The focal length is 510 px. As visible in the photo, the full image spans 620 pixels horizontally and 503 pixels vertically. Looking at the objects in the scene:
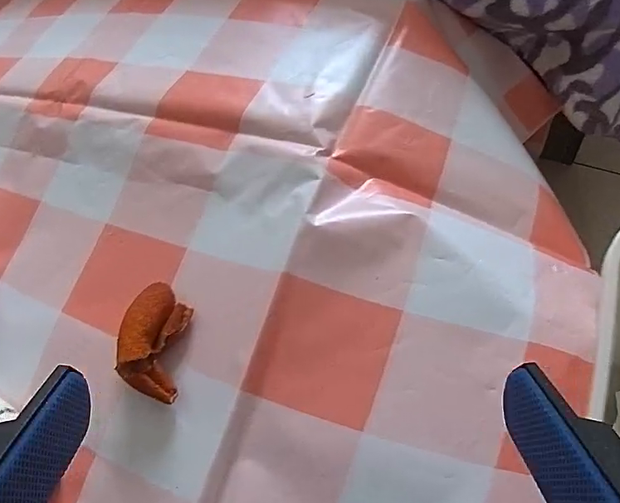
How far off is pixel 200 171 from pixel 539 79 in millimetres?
300

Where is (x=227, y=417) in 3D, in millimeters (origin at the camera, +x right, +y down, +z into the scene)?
(-36, 73, 216)

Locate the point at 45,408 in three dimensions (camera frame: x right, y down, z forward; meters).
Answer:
(-0.053, 0.032, 0.089)

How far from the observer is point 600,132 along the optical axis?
0.344 m

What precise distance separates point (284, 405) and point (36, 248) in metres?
0.178

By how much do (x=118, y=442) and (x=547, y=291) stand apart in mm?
214

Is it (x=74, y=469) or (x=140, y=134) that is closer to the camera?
(x=74, y=469)

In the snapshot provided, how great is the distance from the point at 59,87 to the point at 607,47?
39.3 cm

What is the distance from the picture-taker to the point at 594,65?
31.7 centimetres

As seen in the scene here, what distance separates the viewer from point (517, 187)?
0.267m

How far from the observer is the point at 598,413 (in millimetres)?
186

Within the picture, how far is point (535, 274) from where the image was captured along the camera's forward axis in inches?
9.08

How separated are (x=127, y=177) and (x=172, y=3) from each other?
164 mm

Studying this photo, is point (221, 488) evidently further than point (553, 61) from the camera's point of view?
No

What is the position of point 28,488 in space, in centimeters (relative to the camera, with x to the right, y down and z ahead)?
(-5.2, 4.5, 7.7)

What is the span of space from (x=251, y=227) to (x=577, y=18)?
27.3cm

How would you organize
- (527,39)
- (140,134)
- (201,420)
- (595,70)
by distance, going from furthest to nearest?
(527,39)
(595,70)
(140,134)
(201,420)

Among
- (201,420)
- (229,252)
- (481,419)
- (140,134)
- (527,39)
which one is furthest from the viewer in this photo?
(527,39)

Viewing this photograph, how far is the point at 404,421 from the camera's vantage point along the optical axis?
204 millimetres

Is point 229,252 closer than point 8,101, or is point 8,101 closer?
point 229,252

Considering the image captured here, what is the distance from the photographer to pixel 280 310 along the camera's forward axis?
230mm

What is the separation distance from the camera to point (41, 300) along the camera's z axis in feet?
0.851

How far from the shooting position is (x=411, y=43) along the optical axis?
30.6 cm
